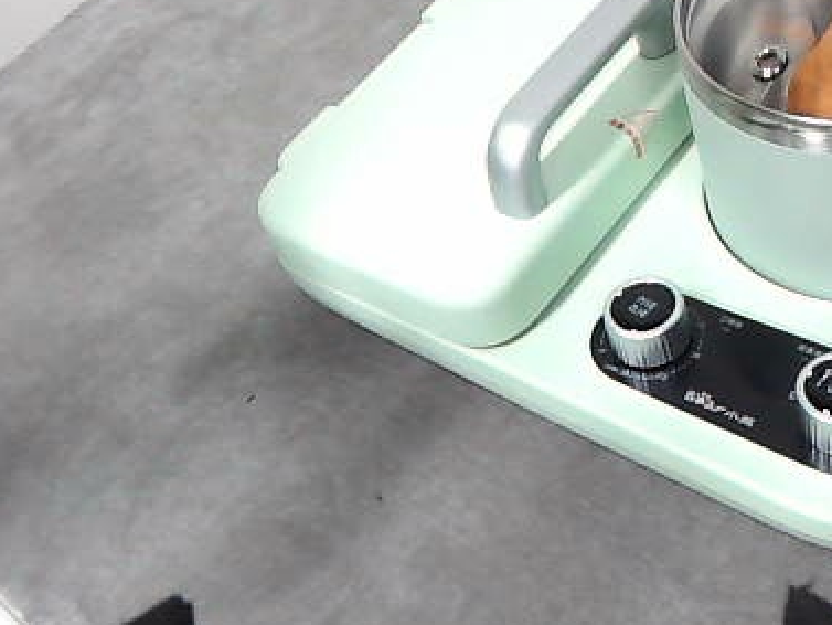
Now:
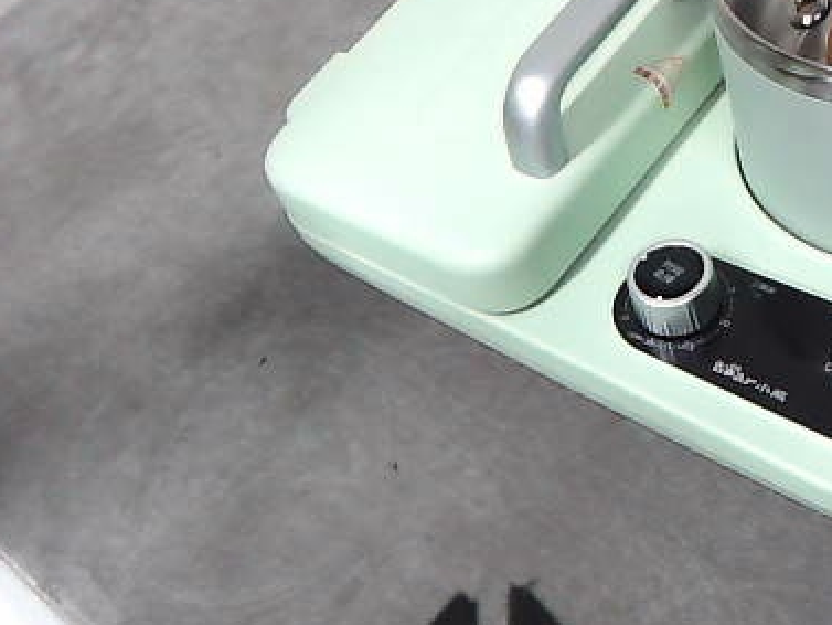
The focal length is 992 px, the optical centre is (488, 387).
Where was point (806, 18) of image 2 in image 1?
[766, 71]
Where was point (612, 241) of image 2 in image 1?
[589, 279]
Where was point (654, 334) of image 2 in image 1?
[629, 366]
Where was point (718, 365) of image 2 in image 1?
[689, 394]
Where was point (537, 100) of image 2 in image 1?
[518, 148]
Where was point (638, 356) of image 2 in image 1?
[615, 387]
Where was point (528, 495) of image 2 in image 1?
[509, 524]
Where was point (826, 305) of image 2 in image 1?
[790, 339]
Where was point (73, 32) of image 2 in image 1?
[68, 87]
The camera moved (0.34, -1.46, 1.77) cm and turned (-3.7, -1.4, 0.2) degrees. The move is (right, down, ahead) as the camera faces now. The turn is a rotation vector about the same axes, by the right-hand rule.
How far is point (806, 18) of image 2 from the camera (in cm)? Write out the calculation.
Same point in image 1: (766, 71)
Lens distortion: small
Corrected for the turn = (766, 71) rotated by (3.7, 1.4, -0.2) degrees = (798, -5)
Parallax in y = -5 − 18 = -23 px
Pixels from centre = -5 − 387 = -392 px
Depth = (focal length × move down − pixels from centre × move ahead) / parallax = (992 × (-1.46) − (-392) × 1.77) / (-23) = (-1448.32 − (-693.84)) / (-23) = -754.48 / (-23) = 32.8 cm
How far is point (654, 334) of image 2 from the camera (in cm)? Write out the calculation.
Same point in image 1: (629, 366)
Lens distortion: small
Corrected for the turn = (629, 366) rotated by (3.7, 1.4, -0.2) degrees = (654, 301)
Parallax in y = 301 − 334 = -33 px
Pixels from centre = 301 − 387 = -86 px
Depth = (focal length × move down − pixels from centre × move ahead) / parallax = (992 × (-1.46) − (-86) × 1.77) / (-33) = (-1448.32 − (-152.22)) / (-33) = -1296.1 / (-33) = 39.3 cm
